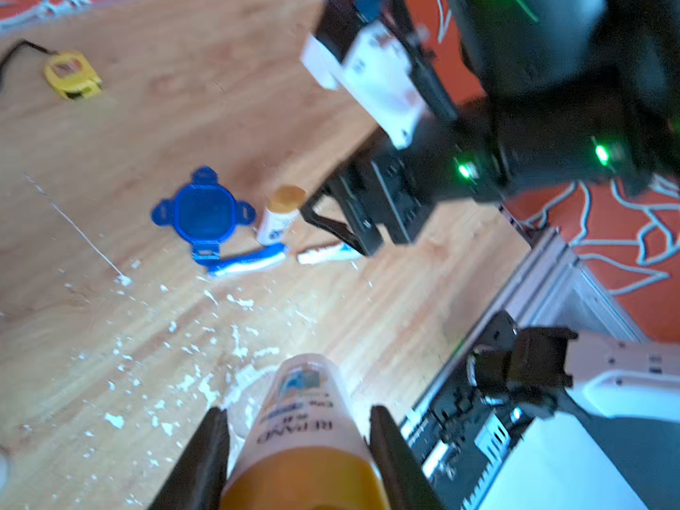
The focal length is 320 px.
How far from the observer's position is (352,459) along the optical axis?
75 millimetres

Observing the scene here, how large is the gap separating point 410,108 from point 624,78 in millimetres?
93

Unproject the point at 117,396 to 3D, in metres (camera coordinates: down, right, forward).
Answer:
(0.142, -0.240, 0.323)

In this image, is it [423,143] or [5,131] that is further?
[5,131]

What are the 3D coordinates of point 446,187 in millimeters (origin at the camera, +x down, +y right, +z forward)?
(-41, 66, 212)

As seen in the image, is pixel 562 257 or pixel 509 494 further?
pixel 562 257

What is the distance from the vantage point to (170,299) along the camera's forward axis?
36.7 cm

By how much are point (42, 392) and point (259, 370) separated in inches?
8.82

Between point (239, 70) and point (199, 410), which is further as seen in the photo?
point (239, 70)

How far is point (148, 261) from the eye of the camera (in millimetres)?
368

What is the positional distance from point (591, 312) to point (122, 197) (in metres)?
0.770

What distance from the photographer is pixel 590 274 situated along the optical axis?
2.135 ft

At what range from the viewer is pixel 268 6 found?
55.4 centimetres

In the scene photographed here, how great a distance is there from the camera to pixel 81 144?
372 millimetres

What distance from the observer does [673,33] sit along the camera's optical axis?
0.402 ft

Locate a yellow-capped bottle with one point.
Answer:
(303, 441)

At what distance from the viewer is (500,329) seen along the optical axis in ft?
1.756

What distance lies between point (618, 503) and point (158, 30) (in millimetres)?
951
